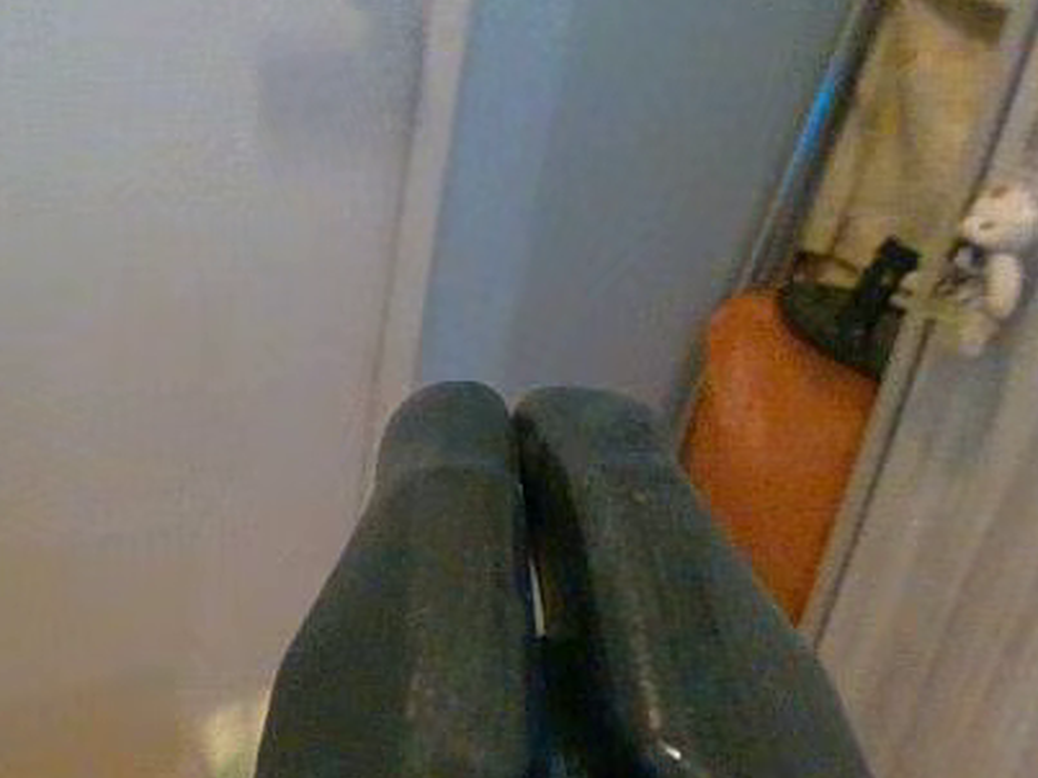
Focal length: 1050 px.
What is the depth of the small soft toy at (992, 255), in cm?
66.8
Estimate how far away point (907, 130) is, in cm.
100.1
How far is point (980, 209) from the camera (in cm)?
68.1
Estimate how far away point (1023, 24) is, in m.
0.670
